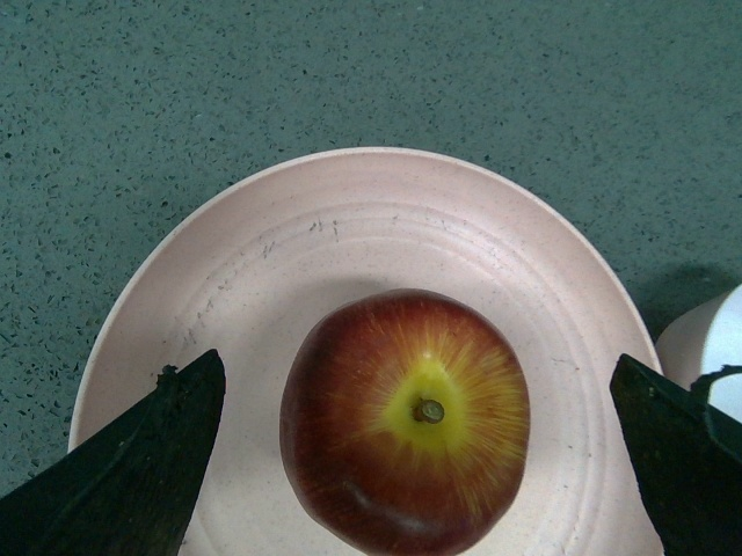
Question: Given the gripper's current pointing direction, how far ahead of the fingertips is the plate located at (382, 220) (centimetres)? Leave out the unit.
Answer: 11.3

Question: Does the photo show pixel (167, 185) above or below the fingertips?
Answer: Above.

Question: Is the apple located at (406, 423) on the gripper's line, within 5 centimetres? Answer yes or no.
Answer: Yes.

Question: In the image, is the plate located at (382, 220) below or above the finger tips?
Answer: Above.

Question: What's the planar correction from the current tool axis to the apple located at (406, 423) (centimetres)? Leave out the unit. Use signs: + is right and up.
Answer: [-0.1, -2.4]

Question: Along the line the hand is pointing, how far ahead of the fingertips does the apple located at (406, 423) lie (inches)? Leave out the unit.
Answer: 0.3

